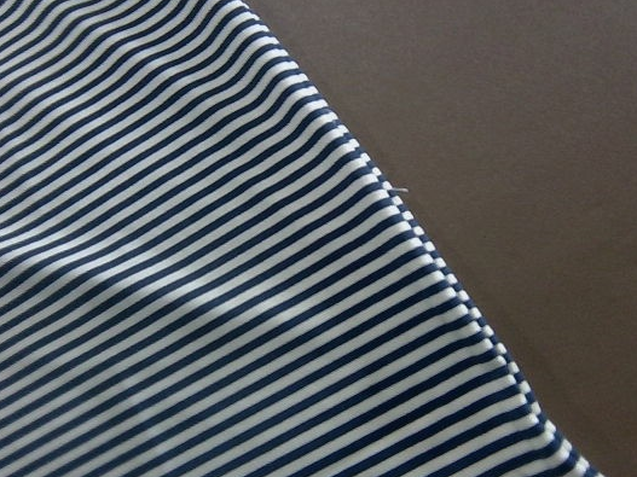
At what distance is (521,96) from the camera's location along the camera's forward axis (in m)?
0.189

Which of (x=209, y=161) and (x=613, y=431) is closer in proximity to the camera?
(x=613, y=431)

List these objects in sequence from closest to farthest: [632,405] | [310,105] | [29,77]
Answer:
[632,405], [310,105], [29,77]

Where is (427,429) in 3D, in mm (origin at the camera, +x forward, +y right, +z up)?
(176, 34, -60)

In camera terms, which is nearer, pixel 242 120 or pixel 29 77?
pixel 242 120

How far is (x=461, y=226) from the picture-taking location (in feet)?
0.611

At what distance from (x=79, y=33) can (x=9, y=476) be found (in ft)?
0.556

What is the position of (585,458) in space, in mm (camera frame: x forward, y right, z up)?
(169, 81, -66)

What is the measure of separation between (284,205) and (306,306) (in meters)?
0.036

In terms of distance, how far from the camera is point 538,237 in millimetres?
181

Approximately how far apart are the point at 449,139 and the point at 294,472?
0.399 feet

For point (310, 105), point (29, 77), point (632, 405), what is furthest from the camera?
point (29, 77)

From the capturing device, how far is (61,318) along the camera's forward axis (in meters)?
0.206

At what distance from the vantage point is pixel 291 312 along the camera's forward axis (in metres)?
0.189

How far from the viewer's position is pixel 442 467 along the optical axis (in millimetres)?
173

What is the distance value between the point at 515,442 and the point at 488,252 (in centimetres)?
5.9

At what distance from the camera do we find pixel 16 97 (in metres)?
0.225

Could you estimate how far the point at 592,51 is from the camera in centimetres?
18.6

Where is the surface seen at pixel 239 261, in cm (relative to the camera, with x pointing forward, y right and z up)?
(19.7, -2.8, -0.8)

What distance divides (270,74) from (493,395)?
5.22 inches

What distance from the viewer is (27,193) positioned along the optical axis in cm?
21.8

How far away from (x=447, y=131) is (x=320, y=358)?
88mm
